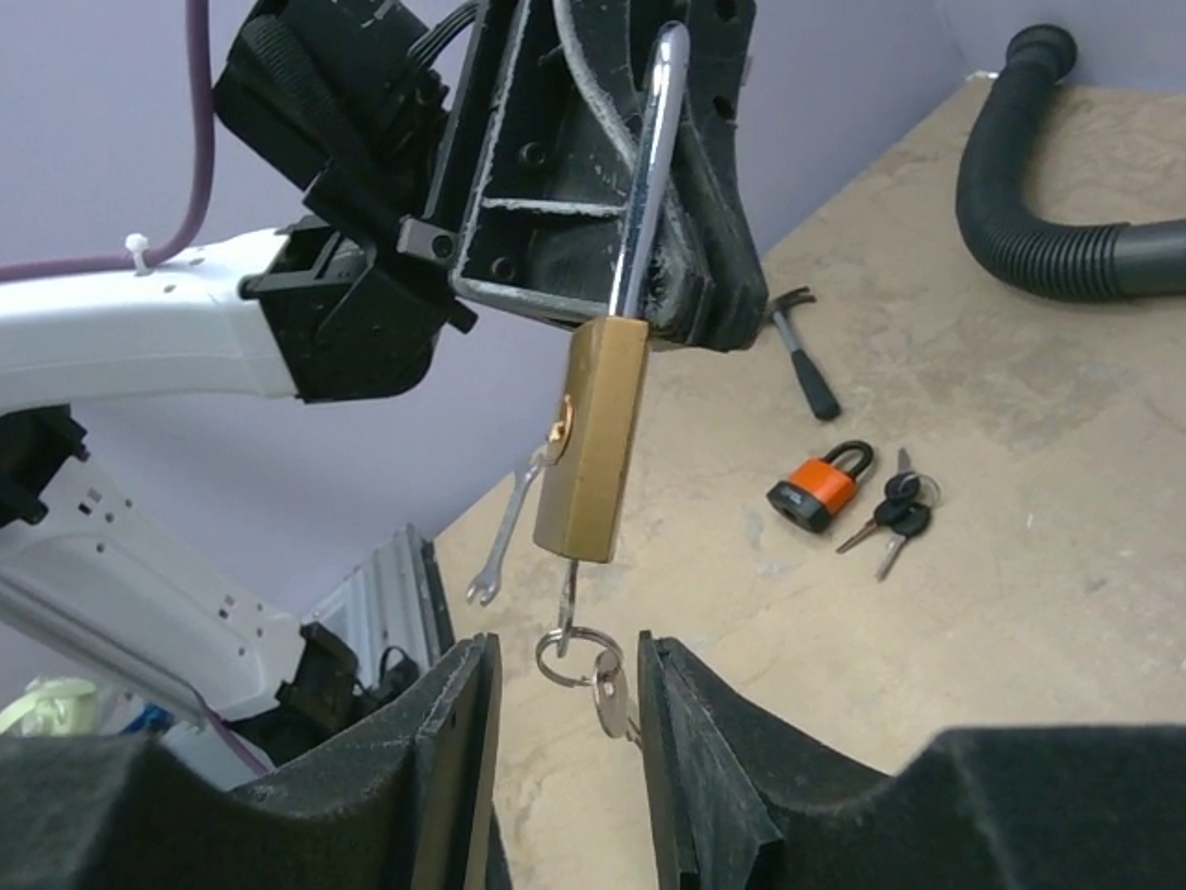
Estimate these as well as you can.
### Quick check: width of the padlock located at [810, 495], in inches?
Roughly 1.6 inches.

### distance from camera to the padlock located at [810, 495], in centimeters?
Roughly 52.3 centimeters.

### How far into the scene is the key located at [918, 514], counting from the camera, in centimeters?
Roughly 48.3 centimeters.

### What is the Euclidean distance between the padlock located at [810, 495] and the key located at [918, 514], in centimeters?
Roughly 6.8 centimeters.

